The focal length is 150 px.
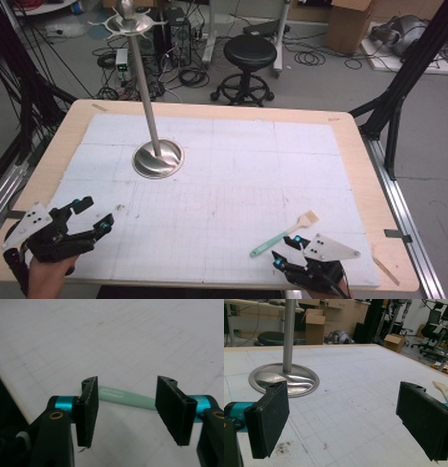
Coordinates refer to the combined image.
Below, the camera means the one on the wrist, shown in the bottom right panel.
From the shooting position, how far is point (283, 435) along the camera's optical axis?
0.677ft

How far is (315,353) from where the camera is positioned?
0.511m

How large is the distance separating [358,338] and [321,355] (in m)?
2.932

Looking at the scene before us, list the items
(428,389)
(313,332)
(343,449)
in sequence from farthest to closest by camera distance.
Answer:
(313,332) → (428,389) → (343,449)

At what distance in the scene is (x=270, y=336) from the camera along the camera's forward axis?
1.231m

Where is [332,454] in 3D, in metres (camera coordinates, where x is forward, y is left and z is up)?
(0.200, 0.005, -0.094)

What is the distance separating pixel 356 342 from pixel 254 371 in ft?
10.392

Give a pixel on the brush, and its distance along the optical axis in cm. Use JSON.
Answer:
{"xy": [440, 388], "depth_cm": 46.4}

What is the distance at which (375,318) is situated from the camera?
152.6 cm

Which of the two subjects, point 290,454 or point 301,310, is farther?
point 301,310

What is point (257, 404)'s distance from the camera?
0.222 feet

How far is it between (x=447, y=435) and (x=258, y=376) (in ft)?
1.044

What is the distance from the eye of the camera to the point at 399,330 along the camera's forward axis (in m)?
3.632

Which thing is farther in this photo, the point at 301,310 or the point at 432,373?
the point at 301,310

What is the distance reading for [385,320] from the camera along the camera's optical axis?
11.794ft

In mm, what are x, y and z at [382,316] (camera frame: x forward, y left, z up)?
(3518, -1060, 1514)

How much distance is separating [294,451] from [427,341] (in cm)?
455.8

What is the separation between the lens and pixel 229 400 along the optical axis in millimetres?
241
